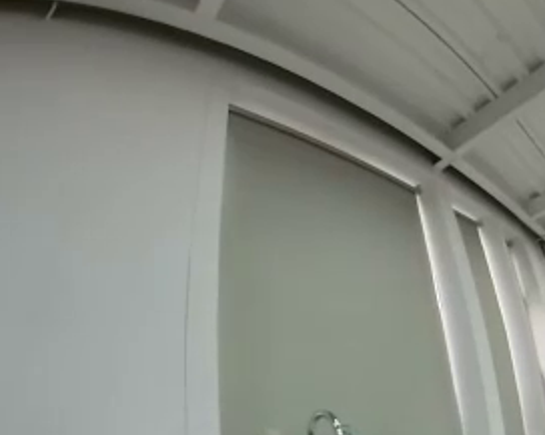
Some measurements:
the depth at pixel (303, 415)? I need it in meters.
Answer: It's roughly 0.945 meters from the lens.
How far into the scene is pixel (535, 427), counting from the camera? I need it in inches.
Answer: 55.2 inches or so.
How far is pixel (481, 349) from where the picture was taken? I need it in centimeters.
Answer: Somewhere near 142.5 centimeters.
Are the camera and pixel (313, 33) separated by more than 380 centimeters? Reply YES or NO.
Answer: NO
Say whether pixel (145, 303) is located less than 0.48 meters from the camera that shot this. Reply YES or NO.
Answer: NO
